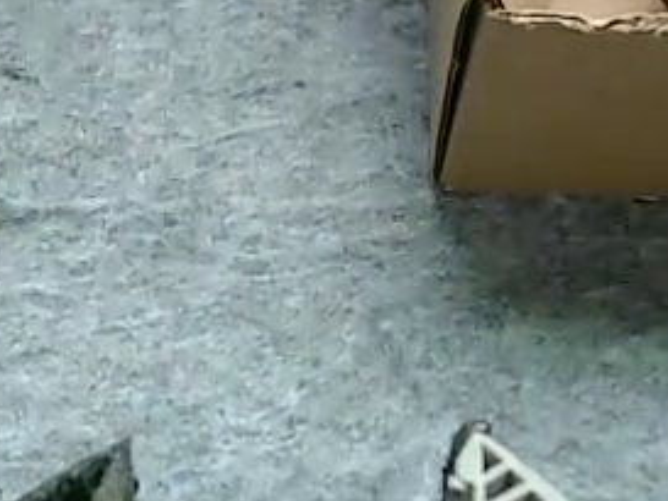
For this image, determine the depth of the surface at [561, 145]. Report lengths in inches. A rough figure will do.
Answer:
approx. 8 inches
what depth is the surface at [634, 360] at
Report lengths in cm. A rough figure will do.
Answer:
approx. 19 centimeters
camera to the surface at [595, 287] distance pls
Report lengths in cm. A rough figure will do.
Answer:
approx. 20 centimeters
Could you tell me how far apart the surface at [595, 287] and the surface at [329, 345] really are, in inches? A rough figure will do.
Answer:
approx. 2 inches
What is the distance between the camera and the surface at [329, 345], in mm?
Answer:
approx. 194 millimeters
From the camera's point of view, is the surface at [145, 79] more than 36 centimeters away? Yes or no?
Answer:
no
